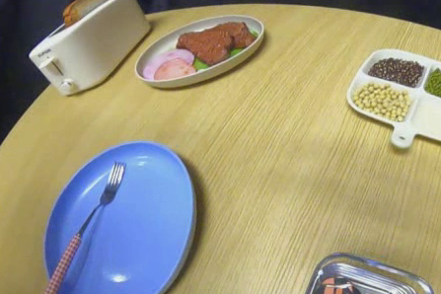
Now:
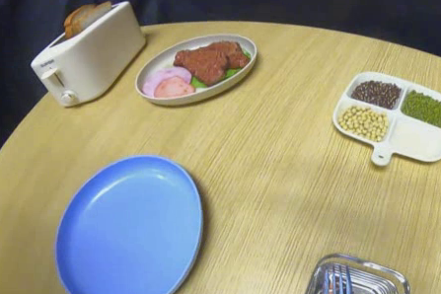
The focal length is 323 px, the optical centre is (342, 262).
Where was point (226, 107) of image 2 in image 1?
[229, 87]
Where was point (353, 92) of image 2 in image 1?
[370, 69]
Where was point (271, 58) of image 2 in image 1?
[280, 37]
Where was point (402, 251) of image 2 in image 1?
[425, 246]
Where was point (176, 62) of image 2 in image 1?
[178, 45]
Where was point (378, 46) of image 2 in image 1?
[397, 25]
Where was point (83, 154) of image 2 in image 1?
[80, 142]
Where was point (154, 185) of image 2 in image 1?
[146, 172]
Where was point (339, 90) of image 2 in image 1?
[355, 67]
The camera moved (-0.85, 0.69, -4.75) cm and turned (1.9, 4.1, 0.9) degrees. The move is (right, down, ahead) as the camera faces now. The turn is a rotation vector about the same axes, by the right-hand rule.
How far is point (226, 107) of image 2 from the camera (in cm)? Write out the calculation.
Same point in image 1: (229, 87)
Lens distortion: too large to triangulate
Depth by eye ≈ 37.7 cm
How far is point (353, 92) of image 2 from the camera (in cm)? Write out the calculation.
Same point in image 1: (370, 69)
Lens distortion: too large to triangulate
Depth by eye ≈ 38.6 cm
